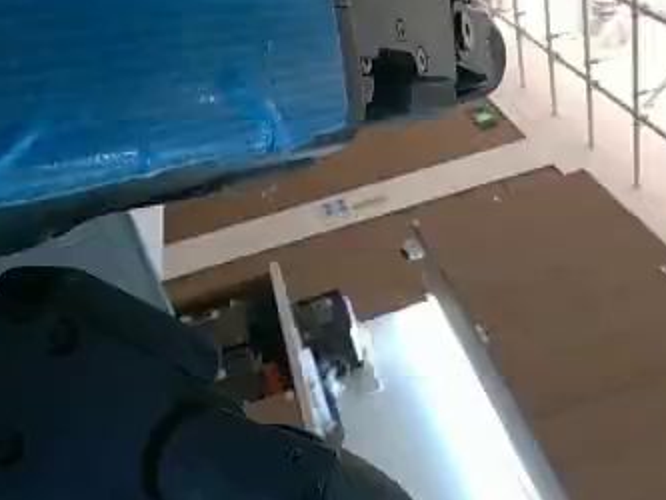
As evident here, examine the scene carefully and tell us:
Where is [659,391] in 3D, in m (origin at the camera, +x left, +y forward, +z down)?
(-1.125, 2.618, 0.485)

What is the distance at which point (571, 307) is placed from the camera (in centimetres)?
308.8

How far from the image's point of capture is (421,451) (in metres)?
2.771

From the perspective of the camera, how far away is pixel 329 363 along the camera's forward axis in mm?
3067

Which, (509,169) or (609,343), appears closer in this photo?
(609,343)

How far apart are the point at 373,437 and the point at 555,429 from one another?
67.6cm

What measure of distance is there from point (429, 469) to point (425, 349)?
63.7 centimetres

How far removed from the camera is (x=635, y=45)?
390.6 centimetres

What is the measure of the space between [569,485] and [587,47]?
2.723 metres

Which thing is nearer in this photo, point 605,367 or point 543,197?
point 605,367

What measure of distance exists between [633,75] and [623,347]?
5.657 ft

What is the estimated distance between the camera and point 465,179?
4.204m

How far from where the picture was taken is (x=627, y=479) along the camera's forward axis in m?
2.331

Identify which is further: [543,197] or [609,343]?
[543,197]

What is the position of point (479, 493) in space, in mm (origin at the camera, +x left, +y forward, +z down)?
(-495, 2575, 821)

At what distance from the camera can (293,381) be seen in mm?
2864

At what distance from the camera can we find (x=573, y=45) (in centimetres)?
454.0

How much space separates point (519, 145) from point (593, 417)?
7.250 feet

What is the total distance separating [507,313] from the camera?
10.271ft

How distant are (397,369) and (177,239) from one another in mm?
1595

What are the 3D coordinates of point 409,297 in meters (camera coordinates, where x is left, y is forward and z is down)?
(-0.332, 3.389, 0.206)
